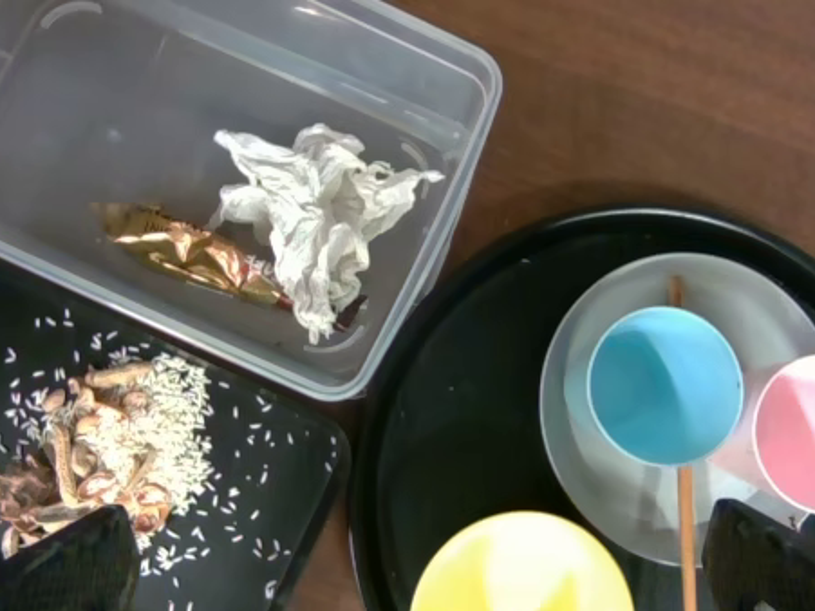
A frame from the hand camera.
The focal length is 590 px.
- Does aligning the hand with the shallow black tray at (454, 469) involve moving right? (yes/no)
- yes
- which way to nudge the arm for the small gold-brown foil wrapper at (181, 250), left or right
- left
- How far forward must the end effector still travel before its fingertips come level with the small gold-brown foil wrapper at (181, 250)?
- 25.3 cm
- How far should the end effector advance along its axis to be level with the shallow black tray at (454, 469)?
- 21.5 cm
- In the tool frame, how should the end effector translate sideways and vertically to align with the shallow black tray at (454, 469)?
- right 1.7 cm, then down 16.5 cm
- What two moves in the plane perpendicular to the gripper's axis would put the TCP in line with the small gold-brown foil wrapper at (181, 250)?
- left 14.2 cm, then down 3.7 cm
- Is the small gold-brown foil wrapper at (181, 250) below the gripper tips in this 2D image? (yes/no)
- no
